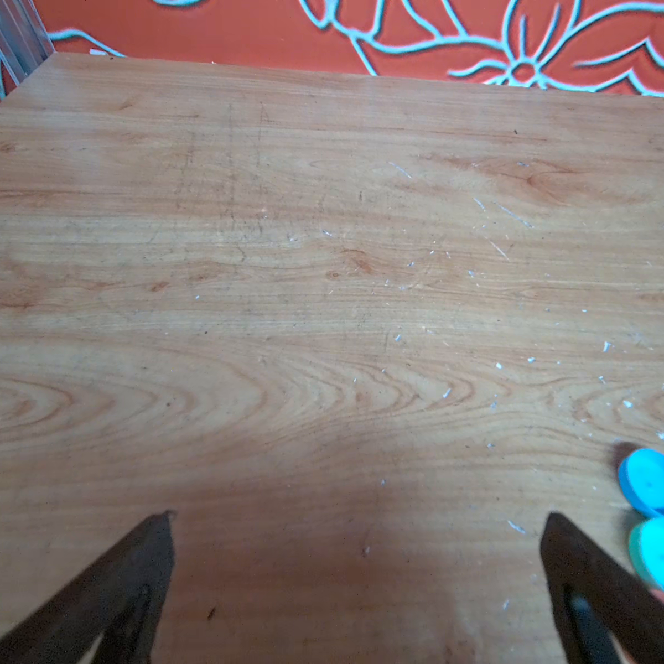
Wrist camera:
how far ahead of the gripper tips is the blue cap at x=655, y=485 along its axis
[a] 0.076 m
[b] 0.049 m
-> [b] 0.049 m
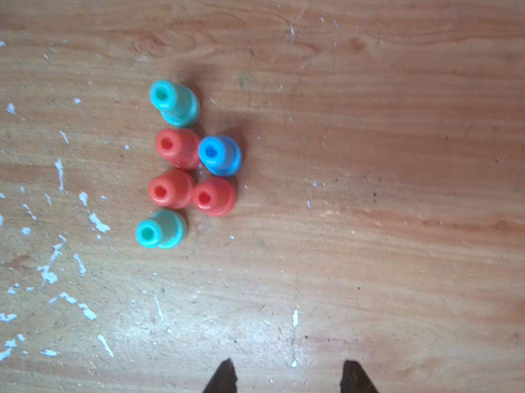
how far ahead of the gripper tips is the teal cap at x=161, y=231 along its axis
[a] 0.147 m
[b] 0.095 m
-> [b] 0.095 m
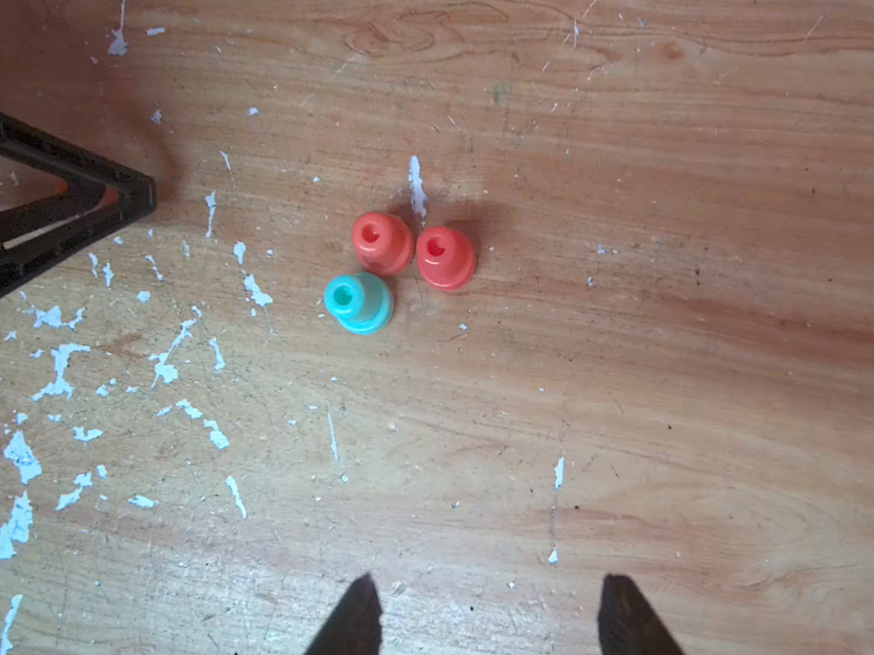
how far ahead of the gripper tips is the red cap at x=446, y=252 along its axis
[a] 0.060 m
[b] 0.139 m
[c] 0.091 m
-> [b] 0.139 m
